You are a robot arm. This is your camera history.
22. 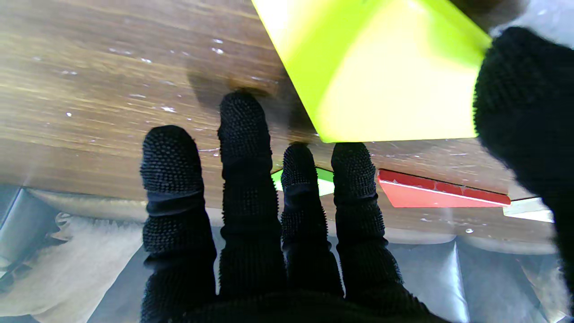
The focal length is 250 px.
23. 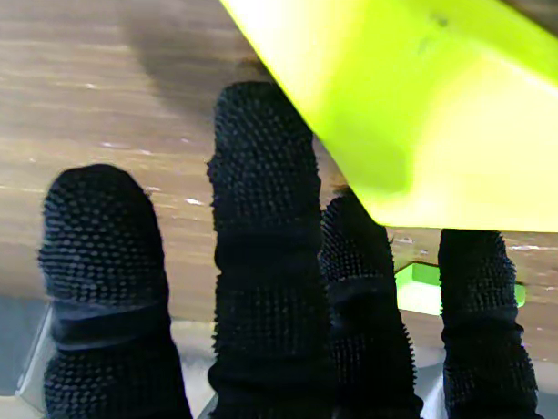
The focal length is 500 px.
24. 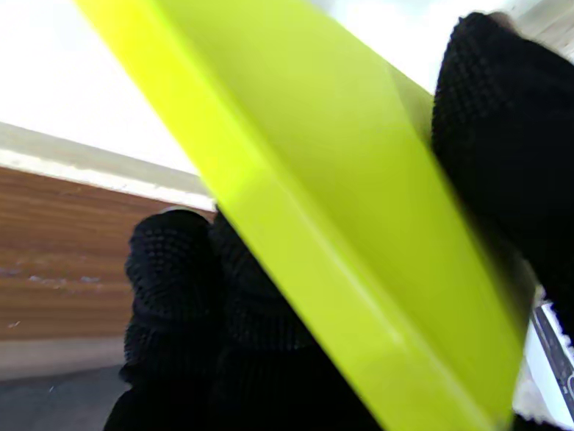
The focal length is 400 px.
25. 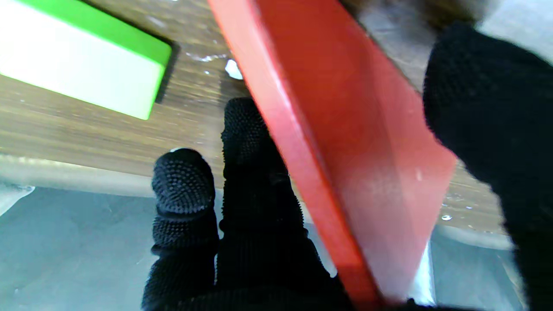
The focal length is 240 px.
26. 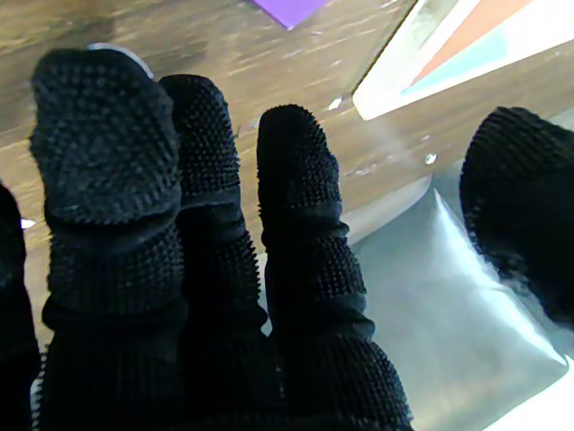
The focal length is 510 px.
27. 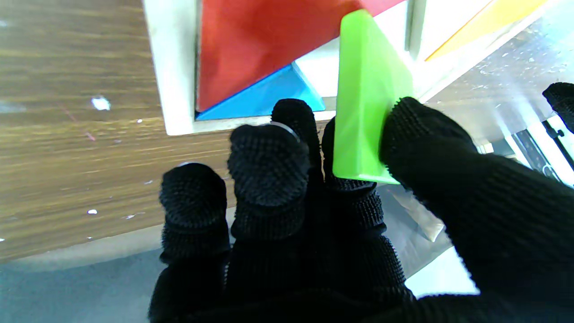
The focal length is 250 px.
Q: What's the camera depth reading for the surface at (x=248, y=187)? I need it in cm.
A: approx. 7cm
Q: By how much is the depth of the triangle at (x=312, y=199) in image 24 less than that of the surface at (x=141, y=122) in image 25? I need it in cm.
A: 8cm
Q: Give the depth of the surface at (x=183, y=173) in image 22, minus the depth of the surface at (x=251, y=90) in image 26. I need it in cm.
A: -8cm
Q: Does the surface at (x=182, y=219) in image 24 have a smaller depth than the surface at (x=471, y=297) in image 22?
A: yes
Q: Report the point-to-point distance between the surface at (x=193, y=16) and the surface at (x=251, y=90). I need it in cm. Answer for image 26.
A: approx. 5cm
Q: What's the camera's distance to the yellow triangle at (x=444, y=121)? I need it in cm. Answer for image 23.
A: approx. 8cm
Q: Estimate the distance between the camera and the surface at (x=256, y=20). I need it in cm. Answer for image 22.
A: approx. 7cm
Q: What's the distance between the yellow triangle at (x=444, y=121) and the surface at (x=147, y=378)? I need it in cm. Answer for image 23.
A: approx. 7cm
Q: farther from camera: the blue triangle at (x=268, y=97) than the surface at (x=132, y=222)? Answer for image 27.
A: no
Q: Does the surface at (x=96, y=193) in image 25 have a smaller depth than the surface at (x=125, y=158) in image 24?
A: no
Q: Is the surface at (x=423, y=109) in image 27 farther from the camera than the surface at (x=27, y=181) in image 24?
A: no
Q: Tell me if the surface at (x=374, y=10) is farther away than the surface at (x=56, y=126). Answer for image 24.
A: no
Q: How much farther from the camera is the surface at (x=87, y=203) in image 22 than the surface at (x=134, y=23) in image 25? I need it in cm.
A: 35cm
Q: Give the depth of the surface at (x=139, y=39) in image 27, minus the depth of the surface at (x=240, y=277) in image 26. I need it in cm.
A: -4cm
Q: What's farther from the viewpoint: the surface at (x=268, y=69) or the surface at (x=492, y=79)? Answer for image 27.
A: the surface at (x=492, y=79)
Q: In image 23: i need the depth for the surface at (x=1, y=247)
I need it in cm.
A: approx. 30cm
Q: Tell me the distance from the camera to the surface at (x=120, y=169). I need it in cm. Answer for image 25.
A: approx. 28cm
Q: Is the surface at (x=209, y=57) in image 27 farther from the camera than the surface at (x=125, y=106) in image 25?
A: no
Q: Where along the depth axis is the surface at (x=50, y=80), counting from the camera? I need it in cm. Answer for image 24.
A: approx. 11cm
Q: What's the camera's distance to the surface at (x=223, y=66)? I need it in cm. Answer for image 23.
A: approx. 9cm
